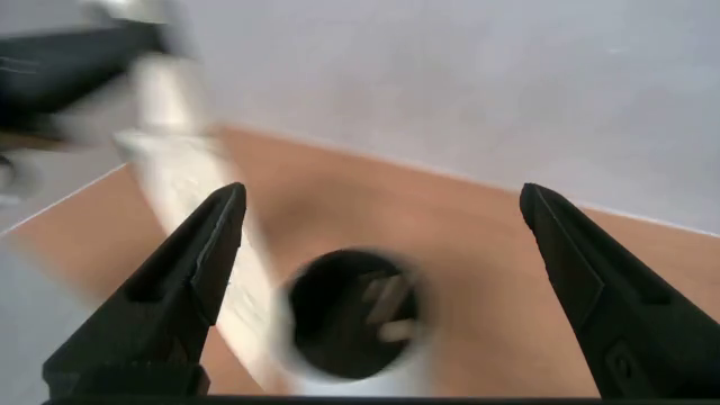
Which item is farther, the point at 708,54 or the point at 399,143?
the point at 399,143

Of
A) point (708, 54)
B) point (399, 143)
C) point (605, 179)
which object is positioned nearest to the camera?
point (708, 54)

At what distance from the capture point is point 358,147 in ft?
2.97

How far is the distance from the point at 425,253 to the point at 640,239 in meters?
0.36

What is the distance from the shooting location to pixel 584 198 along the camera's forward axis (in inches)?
26.22

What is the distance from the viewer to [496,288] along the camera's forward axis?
562 millimetres

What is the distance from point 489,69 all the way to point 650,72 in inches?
8.67

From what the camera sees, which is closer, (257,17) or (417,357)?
(417,357)

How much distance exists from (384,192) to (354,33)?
1.061 ft

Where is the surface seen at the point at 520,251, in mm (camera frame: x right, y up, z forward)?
(275, -85, 610)

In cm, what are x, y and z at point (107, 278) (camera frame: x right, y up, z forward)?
(-47.2, -14.8, 69.2)

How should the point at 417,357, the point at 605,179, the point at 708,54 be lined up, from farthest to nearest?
the point at 605,179, the point at 708,54, the point at 417,357

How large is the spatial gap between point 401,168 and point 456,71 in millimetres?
262

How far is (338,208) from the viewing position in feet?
2.50

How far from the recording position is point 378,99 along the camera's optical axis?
77.7cm

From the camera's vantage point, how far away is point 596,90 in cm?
54.9

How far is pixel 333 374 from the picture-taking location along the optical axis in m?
0.29

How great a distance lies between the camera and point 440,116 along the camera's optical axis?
0.72m

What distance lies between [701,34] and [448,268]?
450mm

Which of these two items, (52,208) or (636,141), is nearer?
(636,141)

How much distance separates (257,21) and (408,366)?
0.80m

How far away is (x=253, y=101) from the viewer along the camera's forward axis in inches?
39.91

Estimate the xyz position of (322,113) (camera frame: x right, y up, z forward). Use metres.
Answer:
(-0.082, 0.215, 0.896)
